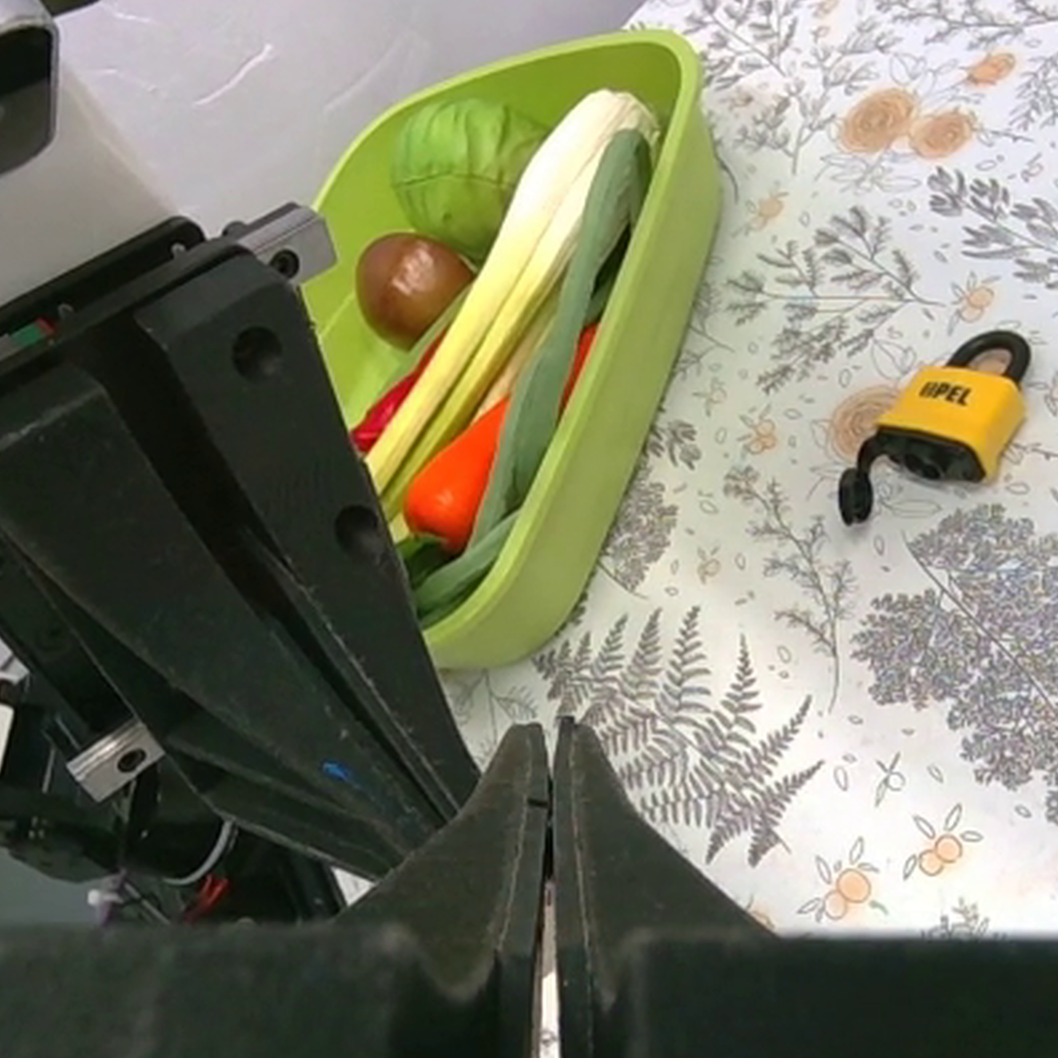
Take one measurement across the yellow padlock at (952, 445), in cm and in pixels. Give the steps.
Real size ~ 4.8 cm
Edge pixels: (897, 401), (993, 477)
Size in the image = sqrt((993 - 897)**2 + (477 - 401)**2) = 122 px
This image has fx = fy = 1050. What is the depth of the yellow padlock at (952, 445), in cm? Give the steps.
Depth = focal length * real size / size in the image = 1050 * 4.8 / 122 = 41.3 cm
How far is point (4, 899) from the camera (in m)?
0.69
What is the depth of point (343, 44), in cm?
66.1
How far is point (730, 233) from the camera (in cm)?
55.4
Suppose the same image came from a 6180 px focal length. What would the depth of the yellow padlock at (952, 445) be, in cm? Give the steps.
Depth = focal length * real size / size in the image = 6180 * 4.8 / 122 = 243.1 cm
